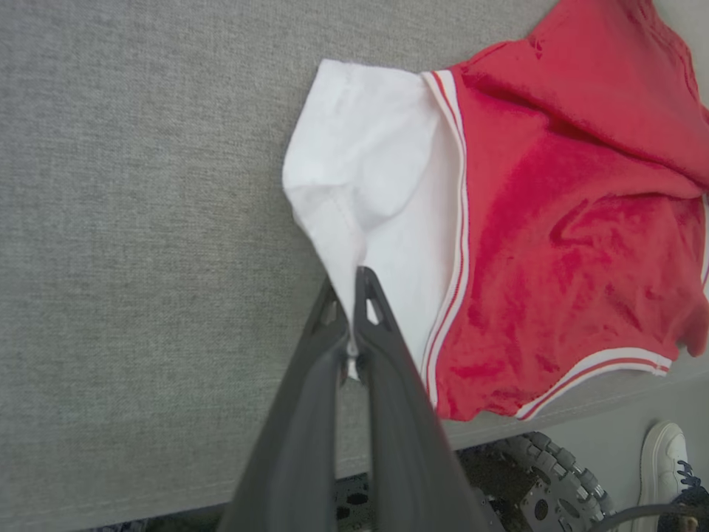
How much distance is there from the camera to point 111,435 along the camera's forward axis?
0.416 feet

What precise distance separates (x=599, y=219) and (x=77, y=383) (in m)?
0.274

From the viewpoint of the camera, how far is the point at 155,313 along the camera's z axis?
0.130 meters

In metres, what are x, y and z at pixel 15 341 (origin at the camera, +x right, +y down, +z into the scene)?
(-0.112, 0.025, 0.112)

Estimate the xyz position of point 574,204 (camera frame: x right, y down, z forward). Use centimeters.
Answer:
(12.3, -3.5, 20.6)

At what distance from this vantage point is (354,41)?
6.40 inches

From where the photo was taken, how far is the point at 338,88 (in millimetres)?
149

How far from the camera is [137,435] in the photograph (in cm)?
13.1

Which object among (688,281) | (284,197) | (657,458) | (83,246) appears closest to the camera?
(83,246)

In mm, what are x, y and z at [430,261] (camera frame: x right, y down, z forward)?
(34, -2, 163)

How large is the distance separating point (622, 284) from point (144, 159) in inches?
10.45

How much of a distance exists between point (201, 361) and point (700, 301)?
327mm

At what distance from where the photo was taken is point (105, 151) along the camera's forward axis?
12.0 cm

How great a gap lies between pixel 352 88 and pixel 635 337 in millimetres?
248

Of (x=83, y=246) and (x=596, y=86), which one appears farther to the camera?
(x=596, y=86)

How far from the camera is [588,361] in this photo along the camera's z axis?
0.227 meters

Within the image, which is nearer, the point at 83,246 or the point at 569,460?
the point at 83,246

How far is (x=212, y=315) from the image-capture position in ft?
0.454

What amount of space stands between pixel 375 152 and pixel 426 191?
3.0 centimetres

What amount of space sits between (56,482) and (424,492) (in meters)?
0.141

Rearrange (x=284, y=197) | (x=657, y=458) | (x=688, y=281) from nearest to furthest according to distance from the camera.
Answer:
(x=284, y=197) < (x=688, y=281) < (x=657, y=458)

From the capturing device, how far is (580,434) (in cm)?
73.5

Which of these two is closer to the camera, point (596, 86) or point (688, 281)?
point (596, 86)
